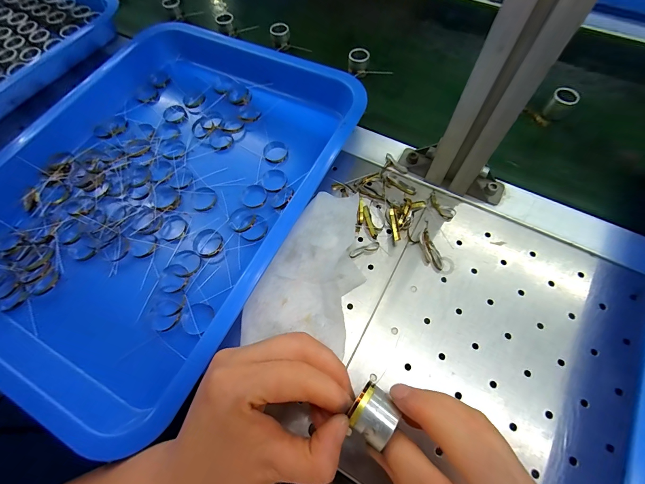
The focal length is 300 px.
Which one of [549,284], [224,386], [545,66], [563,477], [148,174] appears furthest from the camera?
[148,174]

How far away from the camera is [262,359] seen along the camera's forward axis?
15.7 centimetres

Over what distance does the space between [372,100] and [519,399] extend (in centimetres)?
32.3

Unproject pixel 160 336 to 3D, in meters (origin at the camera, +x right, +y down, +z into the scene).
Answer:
(-0.132, 0.077, 0.243)

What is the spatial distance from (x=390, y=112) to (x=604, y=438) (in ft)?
1.113

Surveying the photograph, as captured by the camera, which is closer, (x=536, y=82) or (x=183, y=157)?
(x=536, y=82)

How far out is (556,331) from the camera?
0.772 feet

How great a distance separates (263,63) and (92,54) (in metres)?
0.249

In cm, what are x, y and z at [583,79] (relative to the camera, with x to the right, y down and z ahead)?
(31.5, -19.6, 35.9)

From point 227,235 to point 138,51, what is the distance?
264 millimetres

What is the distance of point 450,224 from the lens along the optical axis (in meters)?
0.278

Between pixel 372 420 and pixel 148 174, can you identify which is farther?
pixel 148 174

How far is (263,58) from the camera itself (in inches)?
13.07

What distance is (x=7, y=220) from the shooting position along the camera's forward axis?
0.945 ft

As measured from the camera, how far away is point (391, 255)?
0.881 feet

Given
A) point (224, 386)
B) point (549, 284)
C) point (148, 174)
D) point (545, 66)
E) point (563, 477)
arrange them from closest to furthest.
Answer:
point (224, 386) < point (545, 66) < point (563, 477) < point (549, 284) < point (148, 174)

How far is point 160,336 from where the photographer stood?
9.55 inches

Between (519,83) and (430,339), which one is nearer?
(519,83)

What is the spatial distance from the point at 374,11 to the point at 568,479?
1.842 ft

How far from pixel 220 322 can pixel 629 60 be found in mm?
544

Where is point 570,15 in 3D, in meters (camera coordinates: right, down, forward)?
(0.125, -0.114, 0.150)

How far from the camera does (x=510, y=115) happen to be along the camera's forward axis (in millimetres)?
204

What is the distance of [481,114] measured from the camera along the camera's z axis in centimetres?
21.4
